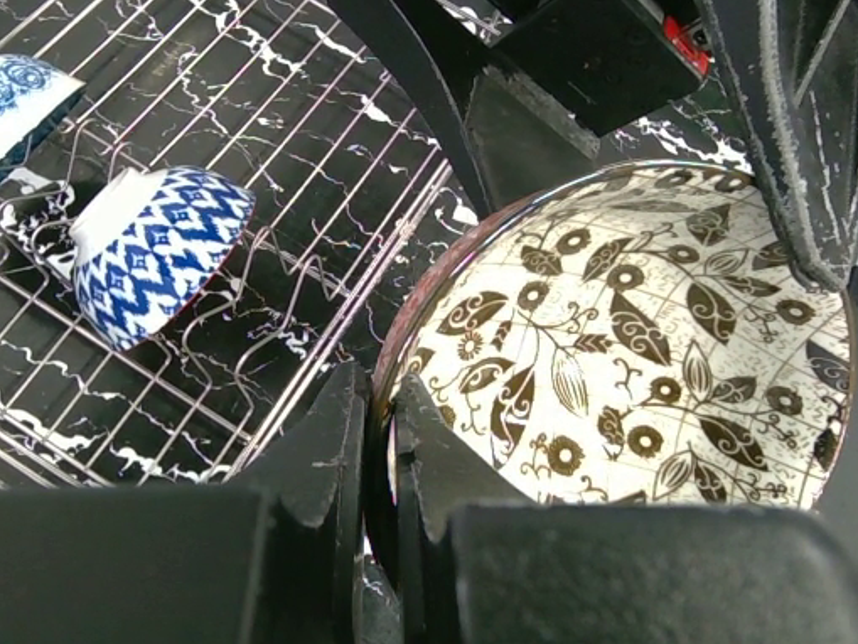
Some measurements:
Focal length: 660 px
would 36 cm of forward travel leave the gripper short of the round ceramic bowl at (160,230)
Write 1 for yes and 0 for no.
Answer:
0
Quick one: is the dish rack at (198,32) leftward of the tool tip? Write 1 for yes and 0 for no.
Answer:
1
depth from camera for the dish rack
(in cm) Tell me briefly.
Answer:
Somewhere near 51 cm.
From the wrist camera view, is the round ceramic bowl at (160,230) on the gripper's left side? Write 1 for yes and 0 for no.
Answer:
1
